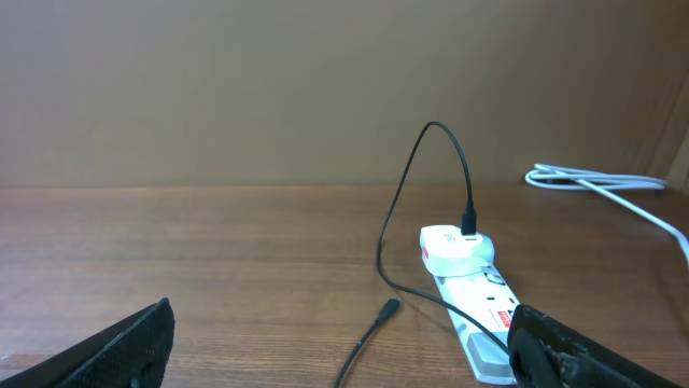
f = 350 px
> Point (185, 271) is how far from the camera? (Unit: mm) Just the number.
418
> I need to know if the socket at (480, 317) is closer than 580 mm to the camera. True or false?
True
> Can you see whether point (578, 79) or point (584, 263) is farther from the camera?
point (578, 79)
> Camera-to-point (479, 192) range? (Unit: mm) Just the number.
587
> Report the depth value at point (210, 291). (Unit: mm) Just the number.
382
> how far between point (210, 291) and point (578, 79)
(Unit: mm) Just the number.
617
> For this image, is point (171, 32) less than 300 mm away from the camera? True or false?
False
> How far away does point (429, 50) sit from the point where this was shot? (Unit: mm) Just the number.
538
